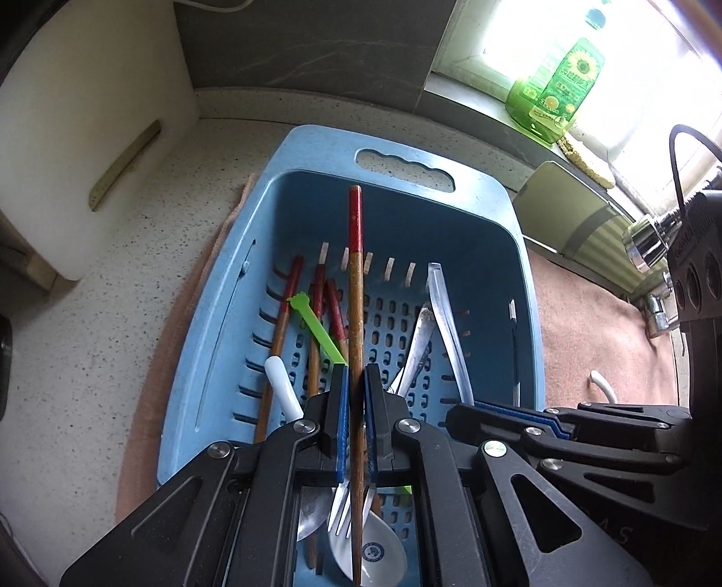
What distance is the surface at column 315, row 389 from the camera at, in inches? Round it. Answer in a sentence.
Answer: The depth of the surface at column 315, row 389 is 7 in.
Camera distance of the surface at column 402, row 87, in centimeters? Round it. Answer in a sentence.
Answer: The camera is separated from the surface at column 402, row 87 by 25 cm.
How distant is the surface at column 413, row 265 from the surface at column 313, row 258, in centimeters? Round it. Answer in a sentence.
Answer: The distance of the surface at column 313, row 258 from the surface at column 413, row 265 is about 8 cm.
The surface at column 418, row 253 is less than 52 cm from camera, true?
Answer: yep
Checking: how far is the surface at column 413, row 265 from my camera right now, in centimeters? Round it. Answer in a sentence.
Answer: From where the picture was taken, the surface at column 413, row 265 is about 22 cm away.
